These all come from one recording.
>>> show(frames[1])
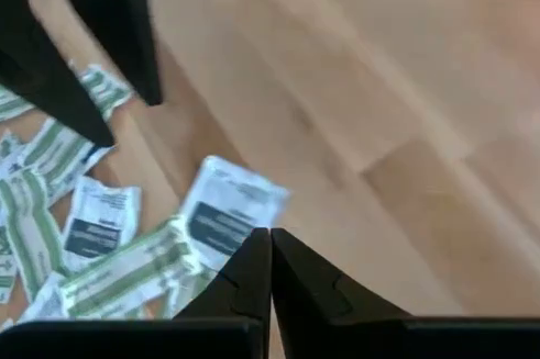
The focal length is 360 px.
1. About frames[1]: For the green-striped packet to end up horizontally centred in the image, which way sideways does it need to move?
right
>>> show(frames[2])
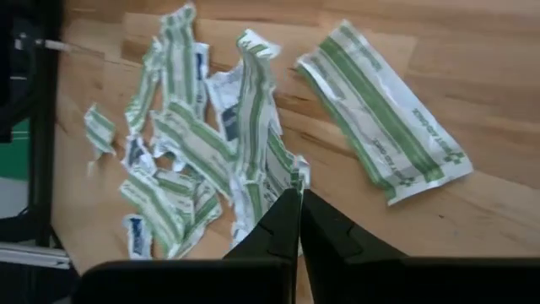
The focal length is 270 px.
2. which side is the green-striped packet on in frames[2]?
right
